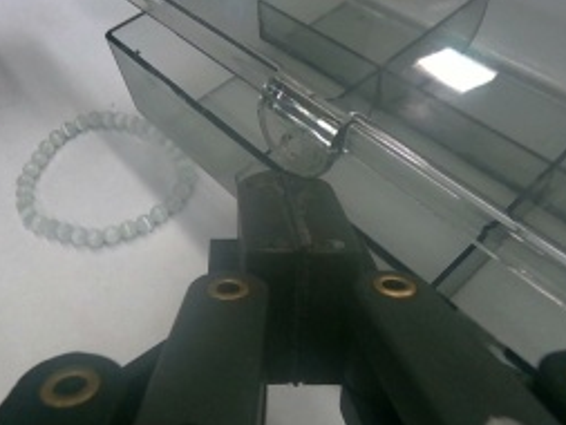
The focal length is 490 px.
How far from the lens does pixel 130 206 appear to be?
6.56 inches

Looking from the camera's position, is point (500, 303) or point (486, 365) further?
point (500, 303)

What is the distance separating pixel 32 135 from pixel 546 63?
0.656ft

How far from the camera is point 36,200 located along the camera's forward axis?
0.171 meters

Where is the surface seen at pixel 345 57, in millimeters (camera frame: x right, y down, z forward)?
(21, -53, 168)

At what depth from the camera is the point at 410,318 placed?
65 millimetres

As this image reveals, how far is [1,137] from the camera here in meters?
0.191

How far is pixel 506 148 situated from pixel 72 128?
0.508ft

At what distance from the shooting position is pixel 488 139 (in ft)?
0.471

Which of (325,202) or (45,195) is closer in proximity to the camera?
(325,202)

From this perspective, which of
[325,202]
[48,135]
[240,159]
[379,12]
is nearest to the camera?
[325,202]

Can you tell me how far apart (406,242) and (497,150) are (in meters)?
0.037

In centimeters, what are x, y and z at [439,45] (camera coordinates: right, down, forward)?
(6.3, -6.8, 20.3)

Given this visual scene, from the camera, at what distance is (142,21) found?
15.5 cm

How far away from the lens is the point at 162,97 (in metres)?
0.141

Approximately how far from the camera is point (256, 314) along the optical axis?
66mm

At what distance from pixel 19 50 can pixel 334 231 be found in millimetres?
211

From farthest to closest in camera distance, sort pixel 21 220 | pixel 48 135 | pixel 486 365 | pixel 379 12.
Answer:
1. pixel 379 12
2. pixel 48 135
3. pixel 21 220
4. pixel 486 365

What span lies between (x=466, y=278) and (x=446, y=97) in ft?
0.257

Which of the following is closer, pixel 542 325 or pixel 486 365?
pixel 486 365

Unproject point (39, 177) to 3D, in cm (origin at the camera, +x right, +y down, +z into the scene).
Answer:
(-9.2, -1.3, 17.7)

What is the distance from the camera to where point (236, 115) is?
0.611 feet
